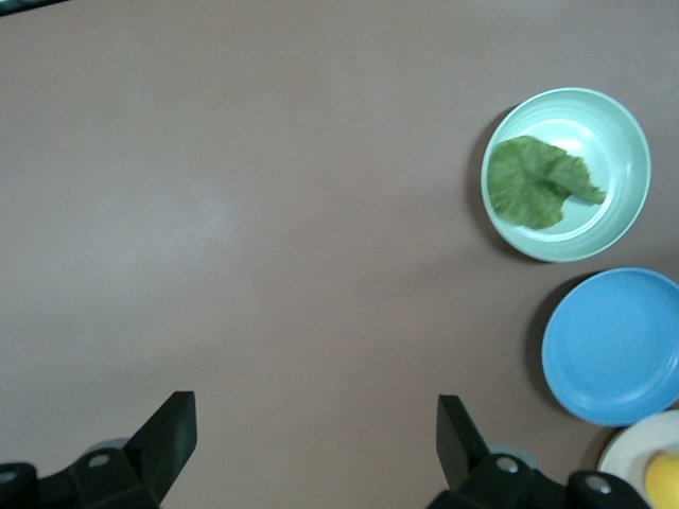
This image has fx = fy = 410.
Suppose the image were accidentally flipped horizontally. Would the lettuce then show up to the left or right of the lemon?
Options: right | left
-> right
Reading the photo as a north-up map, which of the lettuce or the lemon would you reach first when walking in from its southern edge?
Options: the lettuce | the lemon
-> the lemon
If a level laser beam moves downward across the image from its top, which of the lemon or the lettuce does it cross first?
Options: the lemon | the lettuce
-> the lettuce
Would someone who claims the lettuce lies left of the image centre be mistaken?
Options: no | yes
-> yes
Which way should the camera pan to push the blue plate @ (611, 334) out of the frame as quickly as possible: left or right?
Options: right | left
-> left
